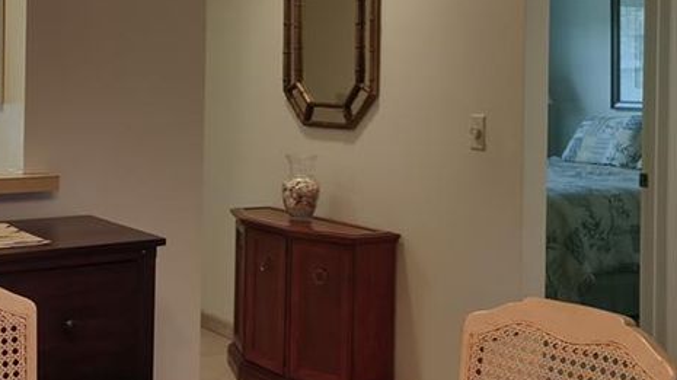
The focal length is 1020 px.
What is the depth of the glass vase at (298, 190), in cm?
429.3
